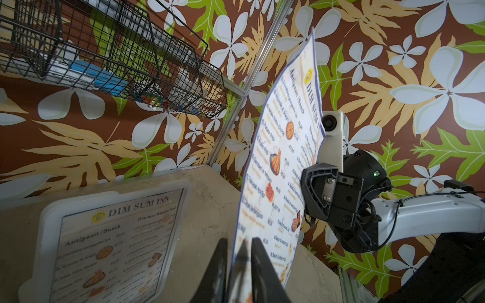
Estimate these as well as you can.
To point straight at the held menu at (278,167), the robot's hand shifts in its camera picture up.
The held menu at (278,167) is positioned to the gripper's right.
Looking down the gripper's axis, the fingertips are behind the framed menus at (117,241) by 2.9 inches.
Along where the gripper points, the separation between its tips and the held menu at (278,167) is 1.7 inches.
I need to move sideways to line up with the framed menus at (117,241), and the move is 5.9 inches left.
